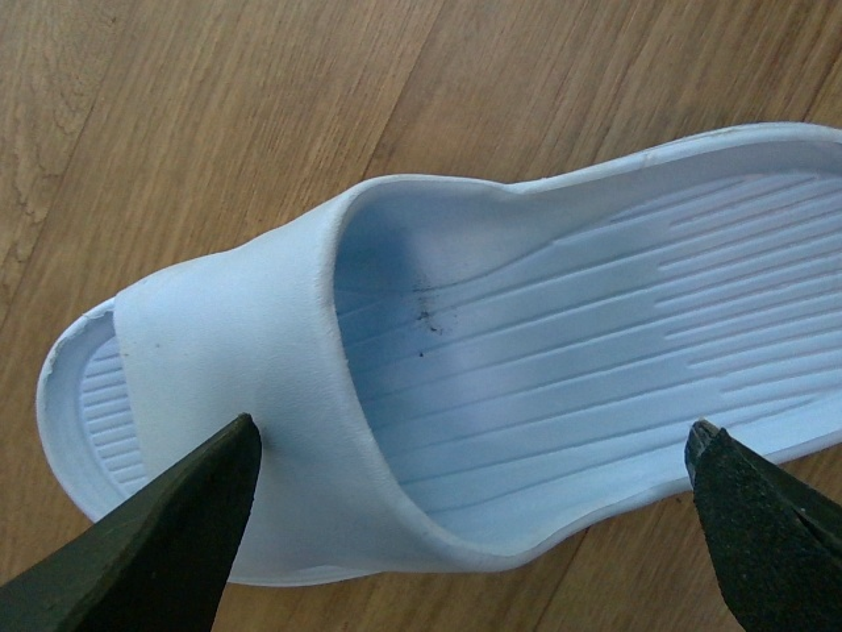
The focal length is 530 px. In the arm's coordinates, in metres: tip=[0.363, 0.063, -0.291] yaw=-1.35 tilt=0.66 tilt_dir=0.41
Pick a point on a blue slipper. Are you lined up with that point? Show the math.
Blue slipper: at (526, 354)
Where the gripper would land, going straight down: (471, 418)
Gap right in the image ≈ 0.014 m
Gap up in the image ≈ 0.017 m
Image right, in the arm's axes = (cos(yaw), sin(yaw)) = (cos(-1.35), sin(-1.35)) = (0.219, -0.976)
Image up, in the arm's axes = (-sin(yaw), cos(yaw)) = (0.976, 0.219)
Move = gap right × image right + gap up × image up = 0.014 × (0.219, -0.976) + 0.017 × (0.976, 0.219) = (0.020, -0.010) m
New position = tip + move = (0.363, 0.063) + (0.020, -0.010) = (0.383, 0.053) m
Distance to move = √(0.020² + (-0.010)²) = 0.022 m
Lined up (within 0.02 m)? 0.022 ≥ 0.02, so no
